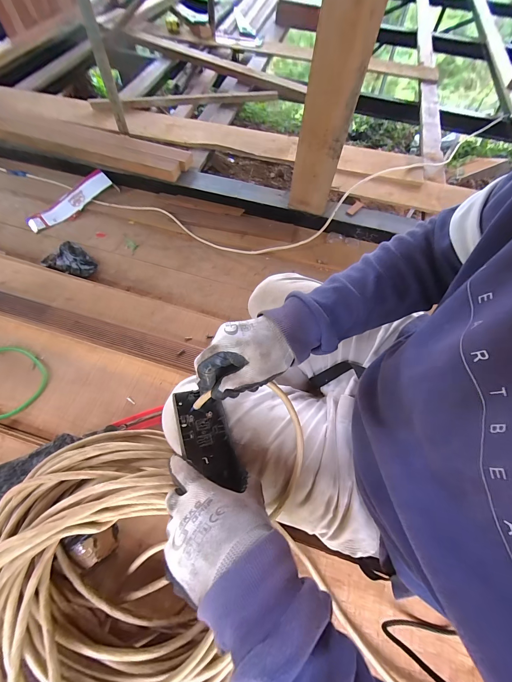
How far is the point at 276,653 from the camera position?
17.6 centimetres

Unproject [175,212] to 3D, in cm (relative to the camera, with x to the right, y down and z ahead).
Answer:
(-32.4, -51.9, 109.0)

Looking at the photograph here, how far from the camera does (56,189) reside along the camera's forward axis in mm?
1164

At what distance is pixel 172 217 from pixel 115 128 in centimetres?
53.8

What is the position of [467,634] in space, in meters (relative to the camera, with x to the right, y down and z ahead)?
(0.127, 0.176, 0.162)

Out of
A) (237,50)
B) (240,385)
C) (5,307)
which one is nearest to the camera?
(240,385)

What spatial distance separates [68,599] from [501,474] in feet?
1.542

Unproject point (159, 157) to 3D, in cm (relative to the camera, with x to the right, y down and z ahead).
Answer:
(-38.0, -72.2, 106.6)

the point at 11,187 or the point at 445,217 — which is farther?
the point at 11,187

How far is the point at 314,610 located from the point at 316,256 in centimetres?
99.4

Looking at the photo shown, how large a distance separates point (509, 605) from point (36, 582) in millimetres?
425

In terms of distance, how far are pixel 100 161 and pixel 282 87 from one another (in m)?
0.996

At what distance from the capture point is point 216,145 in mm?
1190

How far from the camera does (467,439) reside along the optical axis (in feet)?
0.665

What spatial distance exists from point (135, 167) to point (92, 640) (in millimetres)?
1333

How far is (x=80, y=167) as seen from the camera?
1216 mm

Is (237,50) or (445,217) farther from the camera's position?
(237,50)

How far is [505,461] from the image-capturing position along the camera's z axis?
0.559 feet

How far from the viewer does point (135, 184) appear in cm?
116.4

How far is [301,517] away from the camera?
1.140 feet

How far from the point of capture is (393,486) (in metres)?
0.248

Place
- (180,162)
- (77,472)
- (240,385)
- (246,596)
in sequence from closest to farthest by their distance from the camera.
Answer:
1. (246,596)
2. (240,385)
3. (77,472)
4. (180,162)

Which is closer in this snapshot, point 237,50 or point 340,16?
point 340,16
